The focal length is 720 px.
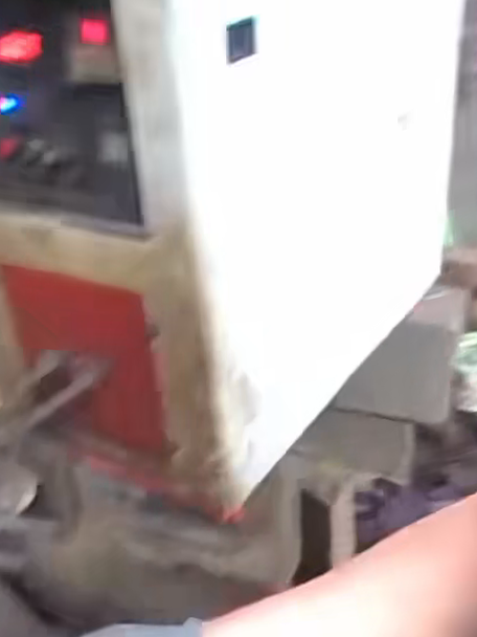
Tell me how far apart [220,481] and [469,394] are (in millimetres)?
845

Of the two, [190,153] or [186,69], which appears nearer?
[186,69]

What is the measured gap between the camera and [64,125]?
0.592 metres

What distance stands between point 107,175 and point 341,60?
0.361 meters

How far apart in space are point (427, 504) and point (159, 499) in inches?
22.66

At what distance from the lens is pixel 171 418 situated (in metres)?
0.679

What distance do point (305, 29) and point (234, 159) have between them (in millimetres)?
140

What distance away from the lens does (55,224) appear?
0.633 m

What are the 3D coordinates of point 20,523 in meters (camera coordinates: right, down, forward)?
(-0.172, 0.161, 0.542)

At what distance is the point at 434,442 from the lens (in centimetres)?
133.8

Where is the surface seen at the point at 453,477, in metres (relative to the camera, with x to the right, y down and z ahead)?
(0.350, 0.263, 1.198)

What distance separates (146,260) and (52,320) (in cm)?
14.4

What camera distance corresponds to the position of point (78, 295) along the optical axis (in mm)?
652

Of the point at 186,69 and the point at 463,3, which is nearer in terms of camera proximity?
the point at 186,69

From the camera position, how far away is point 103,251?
63.4 cm

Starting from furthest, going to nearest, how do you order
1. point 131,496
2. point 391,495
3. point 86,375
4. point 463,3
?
point 391,495, point 463,3, point 131,496, point 86,375

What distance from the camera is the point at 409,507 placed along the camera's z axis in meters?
1.160

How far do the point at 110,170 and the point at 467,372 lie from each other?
37.85 inches

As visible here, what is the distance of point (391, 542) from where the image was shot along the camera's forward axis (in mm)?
418

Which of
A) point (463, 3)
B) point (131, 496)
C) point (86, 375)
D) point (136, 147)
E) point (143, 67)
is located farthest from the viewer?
point (463, 3)

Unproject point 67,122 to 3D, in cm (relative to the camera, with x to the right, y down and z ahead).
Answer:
(-14.1, -15.9, 58.8)

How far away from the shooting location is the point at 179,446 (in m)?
0.684

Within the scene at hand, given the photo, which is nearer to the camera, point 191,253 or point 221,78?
point 191,253
